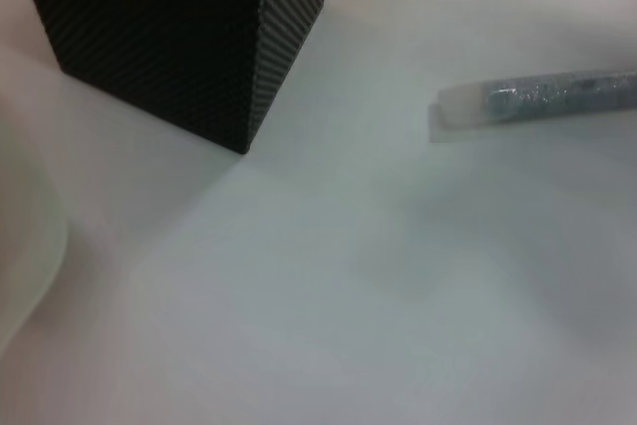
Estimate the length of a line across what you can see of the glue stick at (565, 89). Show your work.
Physical span ≈ 1.6 cm
Edge pixels: (564, 73), (569, 115)
Span in pixels = sqrt((569 - 564)^2 + (115 - 73)^2) = 42 px
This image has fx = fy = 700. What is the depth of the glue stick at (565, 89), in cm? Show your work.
Depth = focal length * physical span / span in pixels = 700 * 1.6 / 42 = 26.7 cm
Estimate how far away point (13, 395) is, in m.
0.21
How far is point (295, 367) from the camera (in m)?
0.22
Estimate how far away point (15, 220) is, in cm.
19.5
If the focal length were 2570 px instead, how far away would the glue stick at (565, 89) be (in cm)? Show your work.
Depth = focal length * physical span / span in pixels = 2570 * 1.6 / 42 = 97.9 cm
